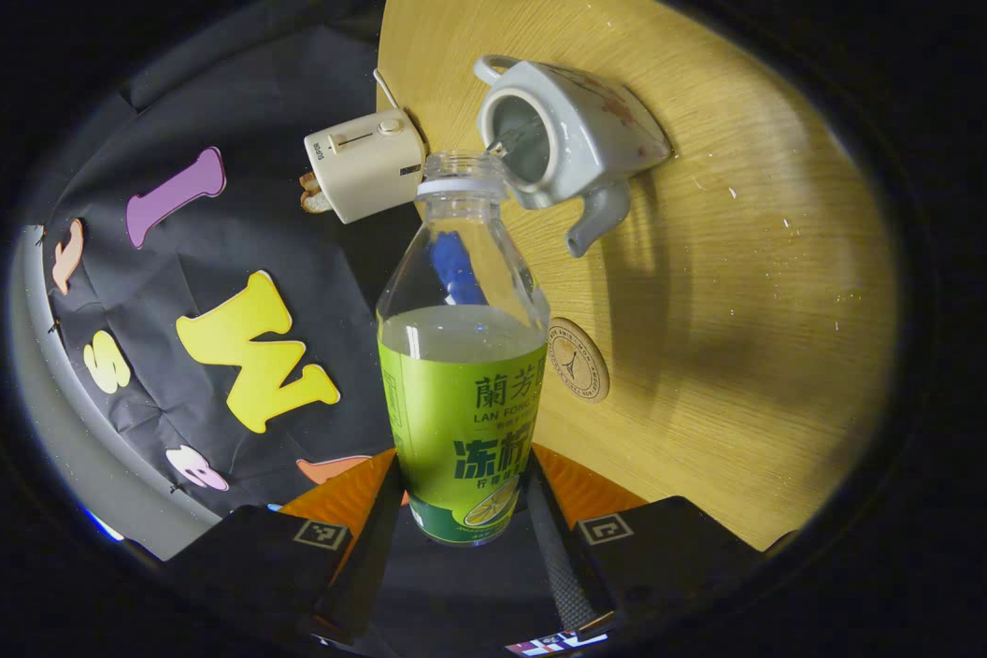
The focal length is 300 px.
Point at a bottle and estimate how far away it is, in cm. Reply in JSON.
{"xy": [461, 308], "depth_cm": 8.3}
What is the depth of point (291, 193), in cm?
44.4
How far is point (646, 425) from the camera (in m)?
0.193
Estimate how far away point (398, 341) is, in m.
0.087
